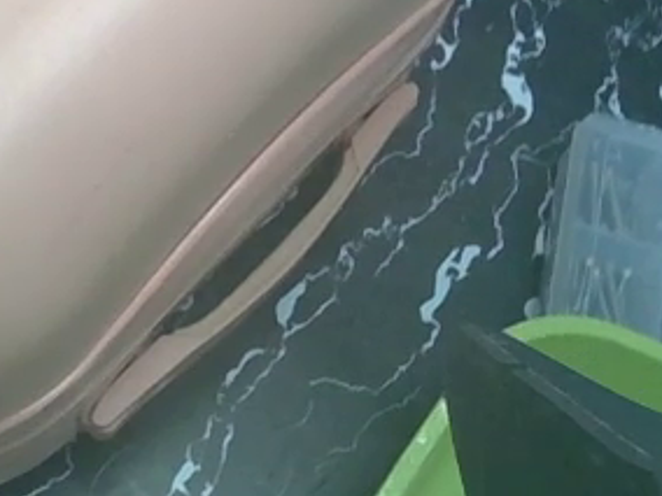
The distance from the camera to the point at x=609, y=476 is 9.9 centimeters.
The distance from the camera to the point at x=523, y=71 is 59.8 centimeters.
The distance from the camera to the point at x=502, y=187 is 56.3 centimeters.
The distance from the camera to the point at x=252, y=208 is 37.7 centimeters.
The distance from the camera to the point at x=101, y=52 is 28.3 centimeters.
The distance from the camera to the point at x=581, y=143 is 54.1 centimeters.
